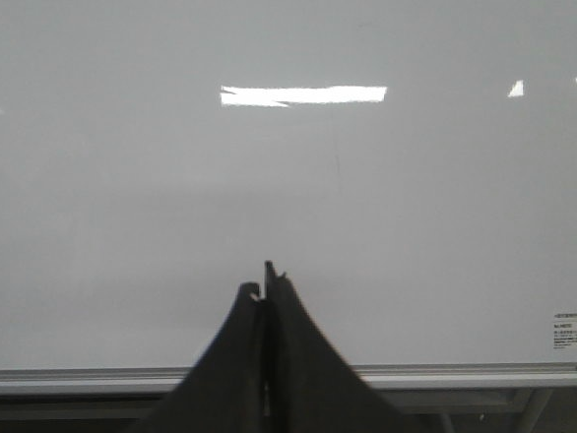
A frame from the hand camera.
lateral/vertical alignment correction for the small printed label located at (565, 332)
I need it in metres.
0.222 m to the right, then 0.157 m down

The small printed label located at (565, 332): still ahead of the fingertips after they advance 0.1 m in the direction they face? Reply YES or NO.
YES

